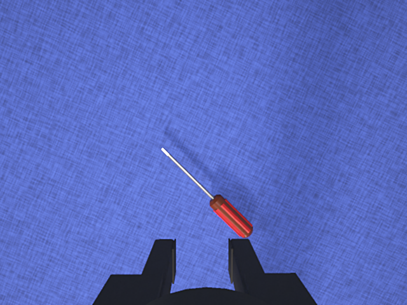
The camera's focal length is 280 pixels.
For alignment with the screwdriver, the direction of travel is right.
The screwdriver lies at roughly 31 cm from the camera.
